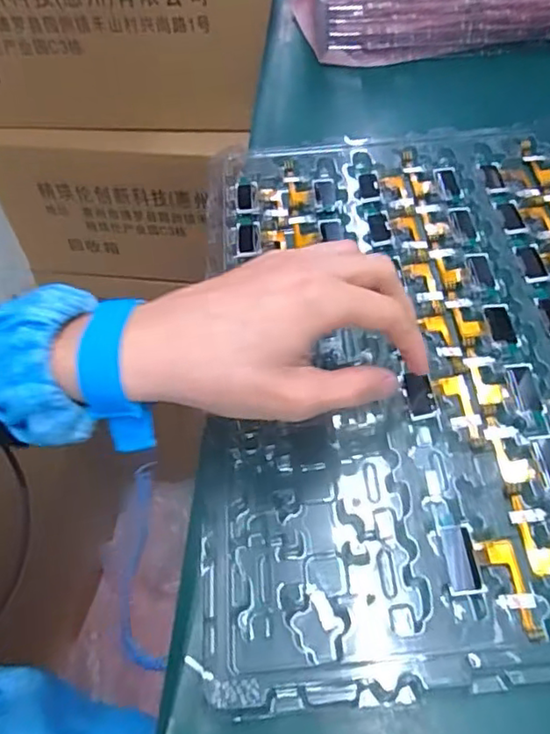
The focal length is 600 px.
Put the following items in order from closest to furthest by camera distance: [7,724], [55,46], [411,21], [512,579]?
[512,579] → [7,724] → [411,21] → [55,46]

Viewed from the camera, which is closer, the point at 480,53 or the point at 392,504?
the point at 392,504

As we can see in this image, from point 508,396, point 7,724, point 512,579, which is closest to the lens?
point 512,579

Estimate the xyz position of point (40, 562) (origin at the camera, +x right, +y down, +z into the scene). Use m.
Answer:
(-0.292, 0.239, 0.795)

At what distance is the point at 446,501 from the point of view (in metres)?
0.316

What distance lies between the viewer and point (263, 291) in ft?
0.905

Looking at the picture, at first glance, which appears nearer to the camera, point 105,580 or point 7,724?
point 7,724

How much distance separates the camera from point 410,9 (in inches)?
20.19

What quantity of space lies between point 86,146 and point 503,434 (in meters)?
0.681

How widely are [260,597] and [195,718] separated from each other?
54mm

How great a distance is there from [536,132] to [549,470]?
28.2cm

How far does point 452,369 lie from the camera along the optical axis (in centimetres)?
35.4

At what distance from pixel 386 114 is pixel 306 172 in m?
0.168

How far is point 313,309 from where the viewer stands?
0.880ft

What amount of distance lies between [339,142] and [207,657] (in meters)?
0.362

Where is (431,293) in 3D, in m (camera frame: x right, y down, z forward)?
(0.102, -0.048, 0.387)

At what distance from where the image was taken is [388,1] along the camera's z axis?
50.8 centimetres

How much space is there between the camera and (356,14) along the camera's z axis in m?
0.512

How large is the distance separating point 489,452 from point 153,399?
7.15 inches

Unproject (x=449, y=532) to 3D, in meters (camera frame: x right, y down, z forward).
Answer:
(0.087, 0.081, 0.308)

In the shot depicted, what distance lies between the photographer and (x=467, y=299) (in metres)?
0.381

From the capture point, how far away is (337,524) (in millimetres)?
315

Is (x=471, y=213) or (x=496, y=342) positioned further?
(x=471, y=213)
